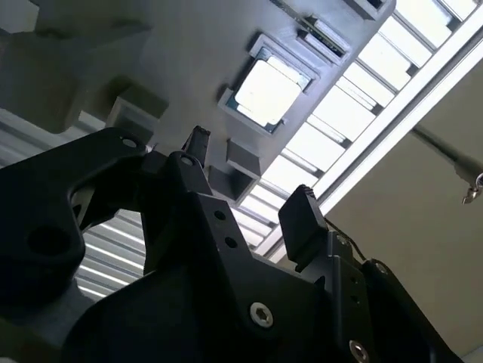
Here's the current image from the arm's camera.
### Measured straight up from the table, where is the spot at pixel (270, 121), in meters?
Relative to the table, the height of the spot at pixel (270, 121) is 0.019 m.

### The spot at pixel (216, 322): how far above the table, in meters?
Measured up from the table, the spot at pixel (216, 322) is at 0.215 m.

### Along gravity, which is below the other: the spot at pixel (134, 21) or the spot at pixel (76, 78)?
The one that's lower is the spot at pixel (134, 21).

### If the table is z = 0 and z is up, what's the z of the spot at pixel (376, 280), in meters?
The spot at pixel (376, 280) is 0.186 m above the table.

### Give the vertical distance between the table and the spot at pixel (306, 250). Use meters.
Relative to the table, the height of the spot at pixel (306, 250) is 0.165 m.

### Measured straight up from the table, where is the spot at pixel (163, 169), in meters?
The spot at pixel (163, 169) is 0.163 m above the table.

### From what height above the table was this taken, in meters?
The camera is 0.251 m above the table.

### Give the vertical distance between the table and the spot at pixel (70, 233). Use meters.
Measured up from the table, the spot at pixel (70, 233) is at 0.203 m.

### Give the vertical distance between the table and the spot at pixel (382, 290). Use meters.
Measured up from the table, the spot at pixel (382, 290) is at 0.190 m.

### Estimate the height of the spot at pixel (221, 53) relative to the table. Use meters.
Relative to the table, the height of the spot at pixel (221, 53) is 0.000 m.

